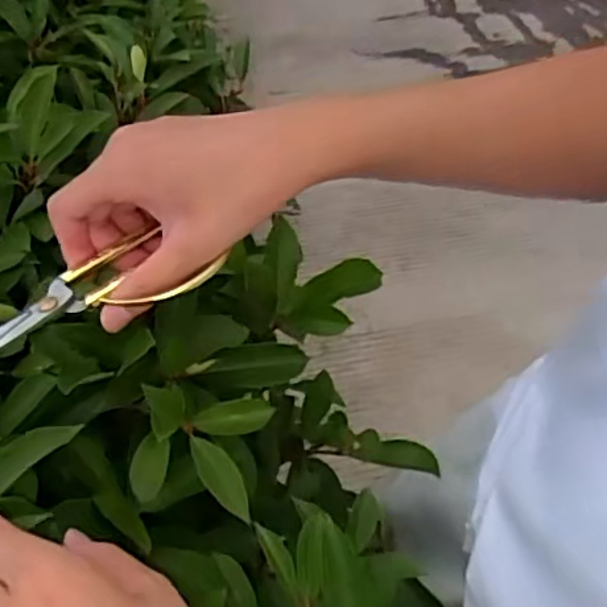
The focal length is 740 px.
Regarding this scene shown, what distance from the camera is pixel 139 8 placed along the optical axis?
77.5 centimetres

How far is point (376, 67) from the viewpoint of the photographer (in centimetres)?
261.8

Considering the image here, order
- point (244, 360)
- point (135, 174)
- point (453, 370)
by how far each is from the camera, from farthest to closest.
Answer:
point (453, 370), point (244, 360), point (135, 174)

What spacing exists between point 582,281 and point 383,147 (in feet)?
5.27

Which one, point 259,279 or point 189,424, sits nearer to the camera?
point 189,424

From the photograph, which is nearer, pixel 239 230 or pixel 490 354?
pixel 239 230

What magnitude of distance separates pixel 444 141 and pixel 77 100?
390 mm

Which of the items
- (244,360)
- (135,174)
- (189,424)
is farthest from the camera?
(244,360)

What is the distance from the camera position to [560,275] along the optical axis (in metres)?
1.89

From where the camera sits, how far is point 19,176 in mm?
539

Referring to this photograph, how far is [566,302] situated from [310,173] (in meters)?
1.63

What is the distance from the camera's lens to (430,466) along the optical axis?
55.3 centimetres

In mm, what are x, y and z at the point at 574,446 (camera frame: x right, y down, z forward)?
(137, 71, 402)

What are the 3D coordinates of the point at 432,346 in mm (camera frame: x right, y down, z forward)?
(310, 98, 1867)

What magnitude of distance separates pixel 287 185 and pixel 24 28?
0.45m

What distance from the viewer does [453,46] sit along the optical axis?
2.73 meters

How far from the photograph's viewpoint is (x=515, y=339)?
1875 millimetres

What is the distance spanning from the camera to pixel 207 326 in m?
0.49

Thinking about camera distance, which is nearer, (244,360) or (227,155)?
(227,155)

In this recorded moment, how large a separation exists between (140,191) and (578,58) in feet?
0.89

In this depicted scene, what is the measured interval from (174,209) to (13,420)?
0.18 metres

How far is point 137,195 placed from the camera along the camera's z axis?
364mm

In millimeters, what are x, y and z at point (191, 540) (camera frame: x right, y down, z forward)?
(-71, 146, 480)
